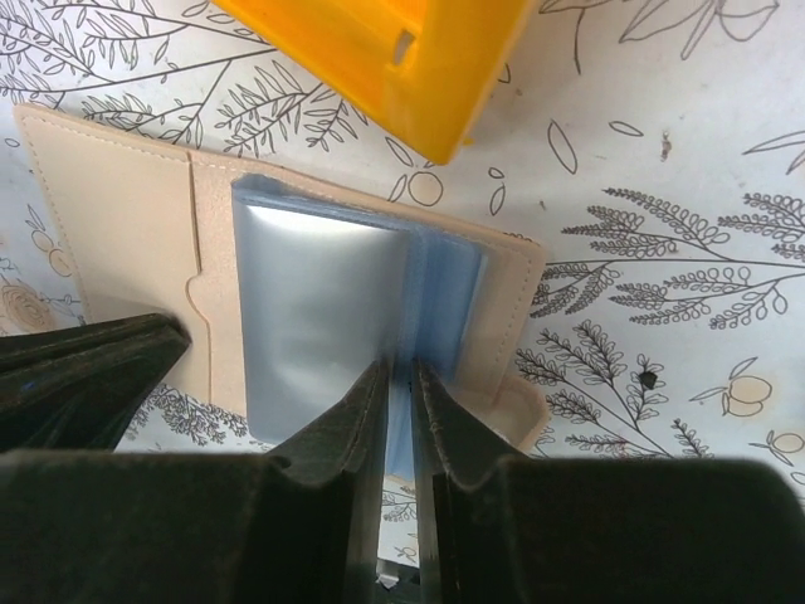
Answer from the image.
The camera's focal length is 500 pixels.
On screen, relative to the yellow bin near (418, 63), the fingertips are lower.
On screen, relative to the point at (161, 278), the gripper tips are lower.
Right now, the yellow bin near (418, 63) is 9.9cm from the gripper tips.
